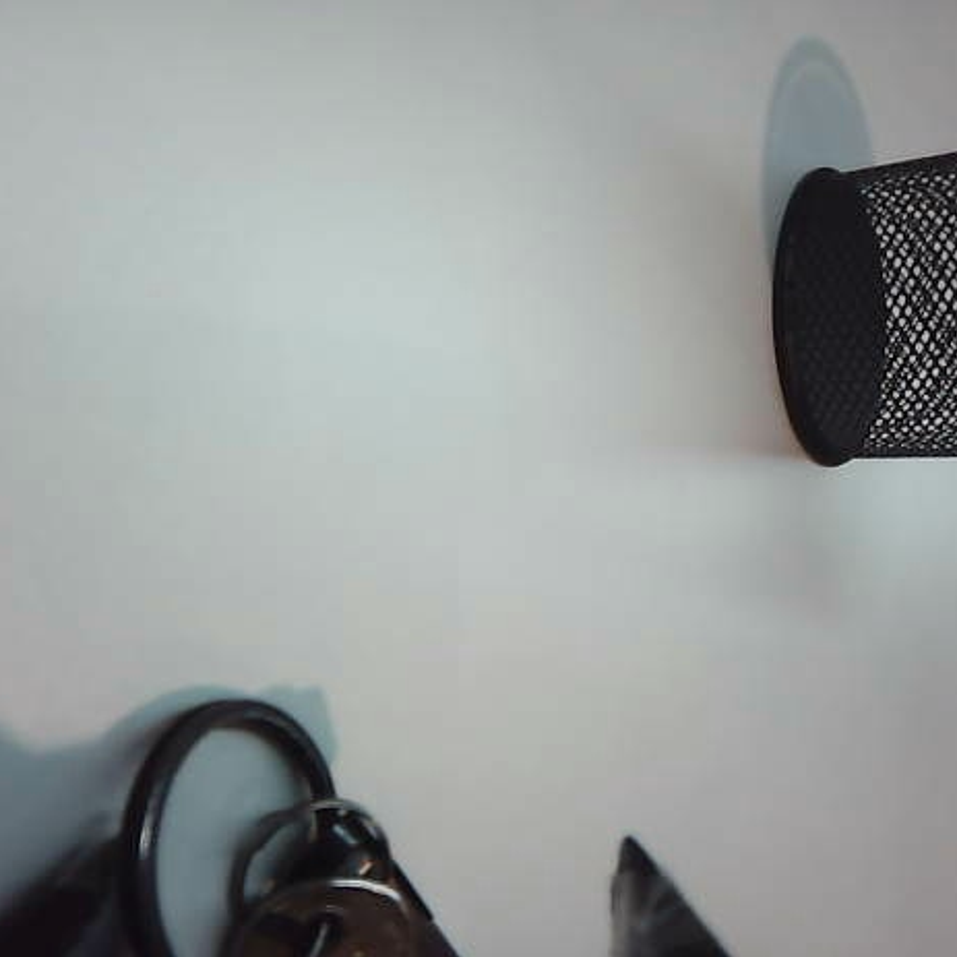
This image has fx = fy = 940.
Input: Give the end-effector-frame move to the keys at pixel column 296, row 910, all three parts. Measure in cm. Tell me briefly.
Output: Roughly 1.1 centimetres left, 2.1 centimetres down and 1.2 centimetres forward.
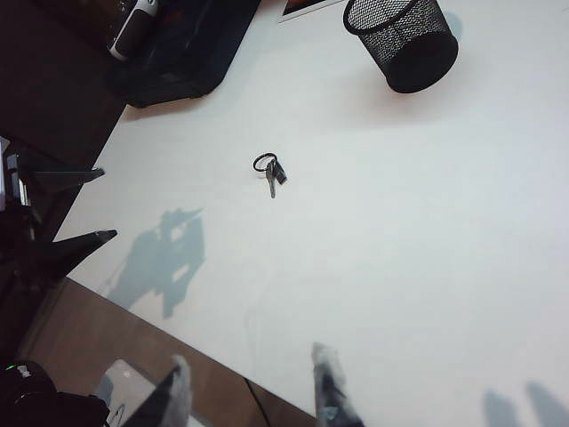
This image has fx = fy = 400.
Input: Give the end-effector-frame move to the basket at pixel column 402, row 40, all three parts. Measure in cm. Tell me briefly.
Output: Roughly 11.5 centimetres right, 1.5 centimetres up and 38.0 centimetres forward.
